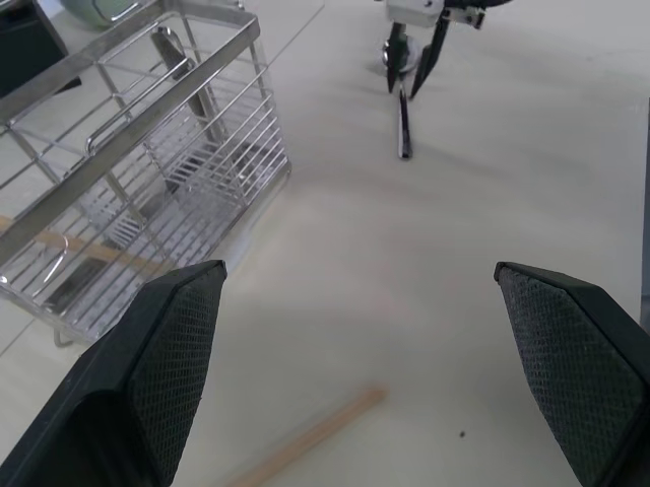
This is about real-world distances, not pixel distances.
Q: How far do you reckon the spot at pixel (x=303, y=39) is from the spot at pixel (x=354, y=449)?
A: approximately 17.1 inches
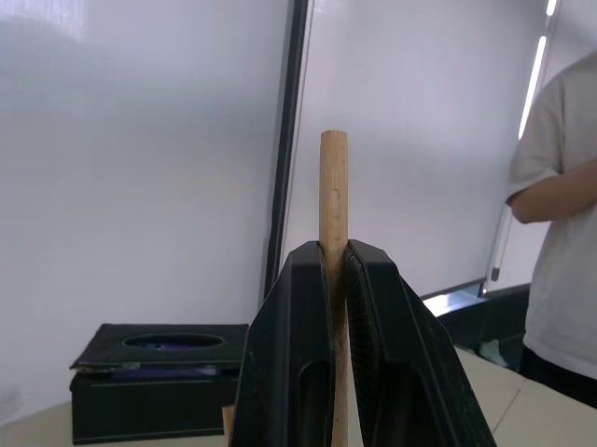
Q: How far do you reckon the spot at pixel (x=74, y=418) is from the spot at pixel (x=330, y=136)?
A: approximately 17.5 inches
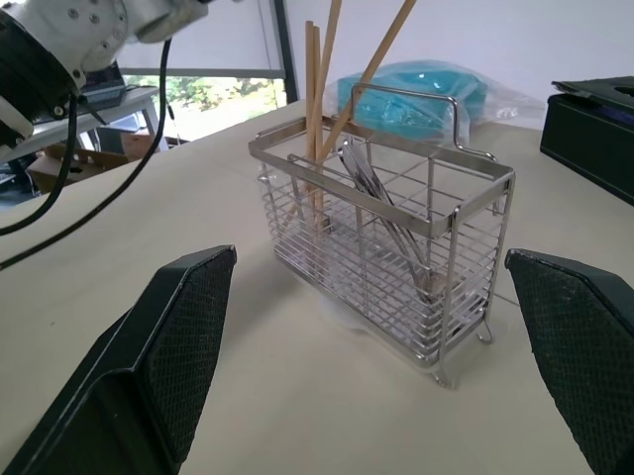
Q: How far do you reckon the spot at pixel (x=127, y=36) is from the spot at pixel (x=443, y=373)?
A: approximately 12.7 inches
